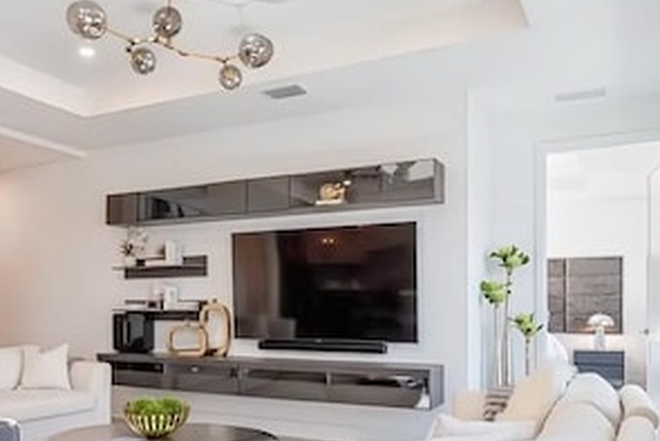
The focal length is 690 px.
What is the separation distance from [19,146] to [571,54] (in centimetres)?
481

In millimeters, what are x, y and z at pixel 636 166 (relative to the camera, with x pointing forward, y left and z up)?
(7404, -3045, 515)

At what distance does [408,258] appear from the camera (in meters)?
5.37

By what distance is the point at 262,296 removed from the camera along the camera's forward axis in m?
5.79

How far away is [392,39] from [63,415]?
3.46 metres

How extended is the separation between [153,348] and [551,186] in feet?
16.7

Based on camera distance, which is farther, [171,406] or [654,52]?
[654,52]

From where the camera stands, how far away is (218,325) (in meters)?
5.97

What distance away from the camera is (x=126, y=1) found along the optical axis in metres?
4.12

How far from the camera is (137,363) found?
234 inches

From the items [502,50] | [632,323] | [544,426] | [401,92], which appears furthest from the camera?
[632,323]

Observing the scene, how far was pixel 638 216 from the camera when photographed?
9.04m

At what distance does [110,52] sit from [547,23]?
2919 mm

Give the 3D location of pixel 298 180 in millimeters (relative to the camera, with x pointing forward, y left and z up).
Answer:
(5626, 274, 317)

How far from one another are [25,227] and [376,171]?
405 centimetres

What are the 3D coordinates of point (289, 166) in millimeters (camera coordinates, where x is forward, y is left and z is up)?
(5952, 366, 450)

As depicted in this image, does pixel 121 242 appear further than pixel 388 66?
Yes

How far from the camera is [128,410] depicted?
3560mm

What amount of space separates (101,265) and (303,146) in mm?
2365

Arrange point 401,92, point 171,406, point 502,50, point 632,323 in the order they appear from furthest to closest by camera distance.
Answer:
1. point 632,323
2. point 401,92
3. point 502,50
4. point 171,406

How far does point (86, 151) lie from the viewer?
22.3ft

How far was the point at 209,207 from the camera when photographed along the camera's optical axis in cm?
596

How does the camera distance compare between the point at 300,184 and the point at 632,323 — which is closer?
the point at 300,184
